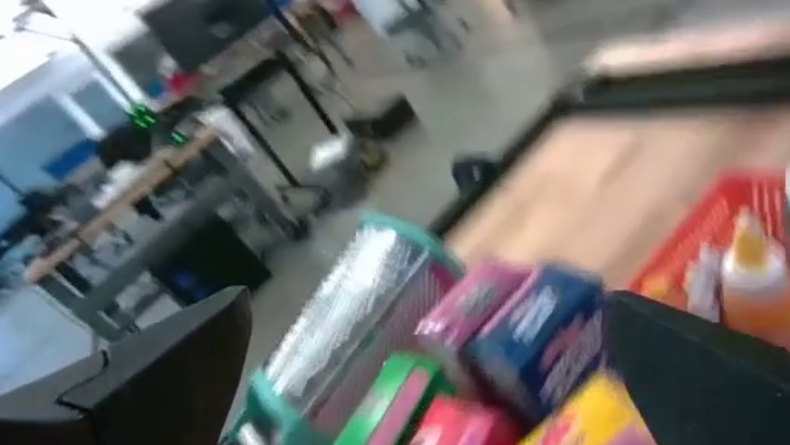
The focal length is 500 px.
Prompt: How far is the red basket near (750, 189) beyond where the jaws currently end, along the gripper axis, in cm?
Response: 24.6 centimetres

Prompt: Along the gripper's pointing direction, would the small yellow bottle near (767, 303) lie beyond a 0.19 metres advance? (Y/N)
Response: N

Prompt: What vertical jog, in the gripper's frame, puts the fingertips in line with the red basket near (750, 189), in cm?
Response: down: 4.3 centimetres

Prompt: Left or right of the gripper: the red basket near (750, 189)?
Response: right

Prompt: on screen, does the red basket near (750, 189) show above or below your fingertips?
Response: above

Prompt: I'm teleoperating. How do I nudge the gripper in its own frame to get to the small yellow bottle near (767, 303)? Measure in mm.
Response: right: 181 millimetres / down: 66 millimetres / forward: 122 millimetres

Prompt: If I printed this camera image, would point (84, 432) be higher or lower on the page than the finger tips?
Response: lower

